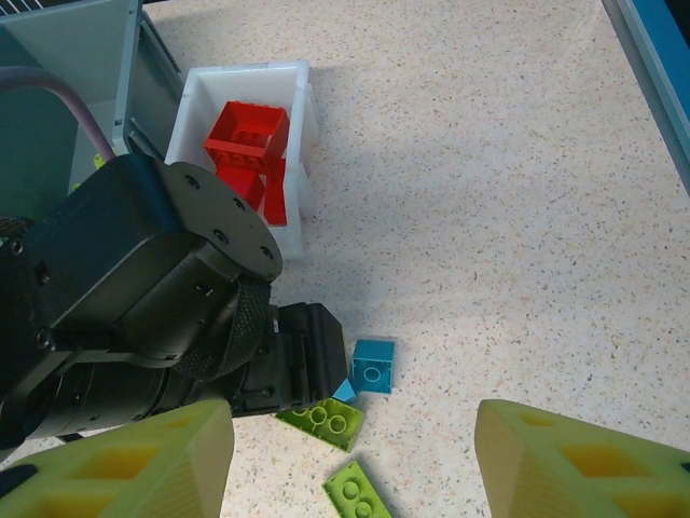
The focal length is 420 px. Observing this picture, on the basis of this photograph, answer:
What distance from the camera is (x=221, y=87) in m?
0.415

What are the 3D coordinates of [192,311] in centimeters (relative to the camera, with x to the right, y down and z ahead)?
(-5.3, 1.7, 14.5)

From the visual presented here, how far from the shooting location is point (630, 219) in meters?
0.379

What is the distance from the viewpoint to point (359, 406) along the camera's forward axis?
34.3cm

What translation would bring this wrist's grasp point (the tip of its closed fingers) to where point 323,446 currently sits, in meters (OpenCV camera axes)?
(-0.019, 0.111, 0.242)

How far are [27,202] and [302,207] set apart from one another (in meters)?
0.273

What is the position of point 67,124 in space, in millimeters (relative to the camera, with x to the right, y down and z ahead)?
(-323, -160, 483)

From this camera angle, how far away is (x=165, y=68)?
0.436 m

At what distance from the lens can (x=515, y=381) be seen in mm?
337

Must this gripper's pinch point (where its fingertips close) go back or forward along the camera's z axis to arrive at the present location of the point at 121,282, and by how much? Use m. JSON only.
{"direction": "forward", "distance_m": 0.033}

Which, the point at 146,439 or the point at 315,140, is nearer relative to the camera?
the point at 146,439

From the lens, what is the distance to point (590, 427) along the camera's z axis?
74 millimetres

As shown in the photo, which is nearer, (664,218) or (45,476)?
(45,476)

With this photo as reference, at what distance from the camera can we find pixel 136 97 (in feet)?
1.219

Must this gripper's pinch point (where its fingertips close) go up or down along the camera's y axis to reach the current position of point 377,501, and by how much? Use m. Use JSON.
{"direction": "down", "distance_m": 0.139}

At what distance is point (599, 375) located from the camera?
1.086 ft

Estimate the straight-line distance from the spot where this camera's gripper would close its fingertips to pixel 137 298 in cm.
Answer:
8.4

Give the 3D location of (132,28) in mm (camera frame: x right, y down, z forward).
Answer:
(-198, -216, 385)

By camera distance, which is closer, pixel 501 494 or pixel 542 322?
pixel 501 494

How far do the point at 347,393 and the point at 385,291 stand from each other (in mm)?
100

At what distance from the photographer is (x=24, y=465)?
63 millimetres

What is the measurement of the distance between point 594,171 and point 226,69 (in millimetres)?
367

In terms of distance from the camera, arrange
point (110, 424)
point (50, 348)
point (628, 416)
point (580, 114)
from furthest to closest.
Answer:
1. point (580, 114)
2. point (628, 416)
3. point (110, 424)
4. point (50, 348)

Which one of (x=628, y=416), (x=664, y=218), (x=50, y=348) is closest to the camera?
(x=50, y=348)

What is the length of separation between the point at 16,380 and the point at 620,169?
0.470 m

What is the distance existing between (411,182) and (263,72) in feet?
0.580

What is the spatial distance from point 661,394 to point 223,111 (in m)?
0.447
